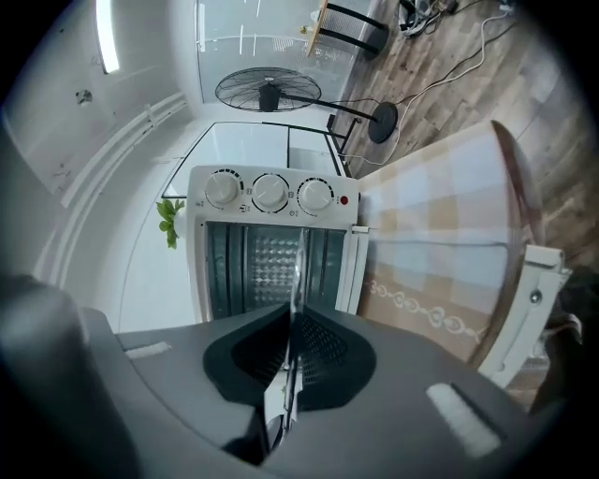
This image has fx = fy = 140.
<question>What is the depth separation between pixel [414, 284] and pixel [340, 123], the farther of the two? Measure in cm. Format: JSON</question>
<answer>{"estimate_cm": 163.3}</answer>
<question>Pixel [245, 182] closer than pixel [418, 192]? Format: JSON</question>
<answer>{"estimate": false}</answer>
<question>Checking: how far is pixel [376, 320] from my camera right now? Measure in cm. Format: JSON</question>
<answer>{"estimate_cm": 16.5}</answer>
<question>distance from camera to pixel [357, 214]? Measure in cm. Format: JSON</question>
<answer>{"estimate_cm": 20.3}</answer>
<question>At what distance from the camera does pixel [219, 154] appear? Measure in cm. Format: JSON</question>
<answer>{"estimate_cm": 98.2}</answer>
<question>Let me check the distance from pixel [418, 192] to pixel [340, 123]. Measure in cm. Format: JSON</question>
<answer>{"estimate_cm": 237.3}</answer>
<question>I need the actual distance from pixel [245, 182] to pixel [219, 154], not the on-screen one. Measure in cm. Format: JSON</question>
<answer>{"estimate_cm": 115.8}</answer>
